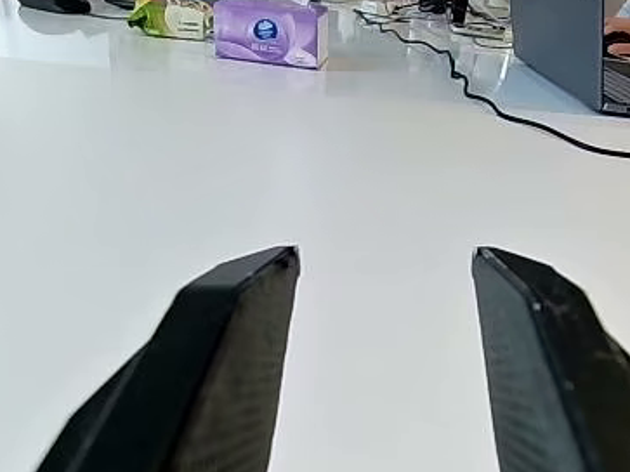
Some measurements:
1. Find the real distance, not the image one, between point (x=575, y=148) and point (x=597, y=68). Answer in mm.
168 mm.
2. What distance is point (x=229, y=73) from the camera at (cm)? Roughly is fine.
56 cm.
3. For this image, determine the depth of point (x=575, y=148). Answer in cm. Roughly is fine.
43 cm.
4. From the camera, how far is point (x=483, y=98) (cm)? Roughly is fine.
54 cm.
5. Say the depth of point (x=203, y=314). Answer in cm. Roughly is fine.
7 cm.
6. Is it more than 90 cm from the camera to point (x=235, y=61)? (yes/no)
No.
